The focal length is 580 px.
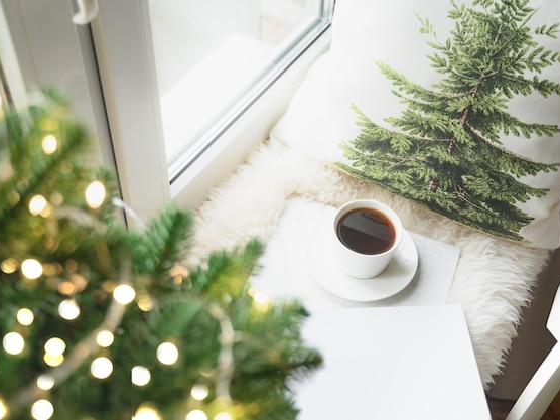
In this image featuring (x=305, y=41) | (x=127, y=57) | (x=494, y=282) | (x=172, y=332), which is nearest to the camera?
(x=172, y=332)

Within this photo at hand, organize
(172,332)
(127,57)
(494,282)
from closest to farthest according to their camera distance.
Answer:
(172,332)
(127,57)
(494,282)

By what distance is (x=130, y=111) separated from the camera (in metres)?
0.63

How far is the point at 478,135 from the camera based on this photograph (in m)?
0.70

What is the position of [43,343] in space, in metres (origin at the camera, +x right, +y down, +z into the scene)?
(-0.13, 0.07, 0.33)

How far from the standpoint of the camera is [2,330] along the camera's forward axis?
1.07 feet

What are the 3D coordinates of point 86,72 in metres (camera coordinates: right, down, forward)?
(-0.19, -0.14, 0.57)

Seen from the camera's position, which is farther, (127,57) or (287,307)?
(127,57)

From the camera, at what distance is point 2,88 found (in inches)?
20.4

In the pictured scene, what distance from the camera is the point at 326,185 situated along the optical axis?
83cm

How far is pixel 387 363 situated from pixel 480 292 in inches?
6.6

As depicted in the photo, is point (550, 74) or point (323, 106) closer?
point (550, 74)

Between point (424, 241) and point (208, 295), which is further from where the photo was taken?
point (424, 241)

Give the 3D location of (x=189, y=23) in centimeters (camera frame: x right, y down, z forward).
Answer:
(-12, -25, 77)

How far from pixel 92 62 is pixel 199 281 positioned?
0.31m

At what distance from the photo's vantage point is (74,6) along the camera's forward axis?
1.69ft

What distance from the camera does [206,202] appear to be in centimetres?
82

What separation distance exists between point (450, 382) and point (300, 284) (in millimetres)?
211

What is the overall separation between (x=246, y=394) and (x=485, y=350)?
0.46 m

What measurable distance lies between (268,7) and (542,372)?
668mm

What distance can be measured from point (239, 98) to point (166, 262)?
56 centimetres

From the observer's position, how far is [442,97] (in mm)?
691

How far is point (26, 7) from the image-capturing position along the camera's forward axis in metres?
0.47
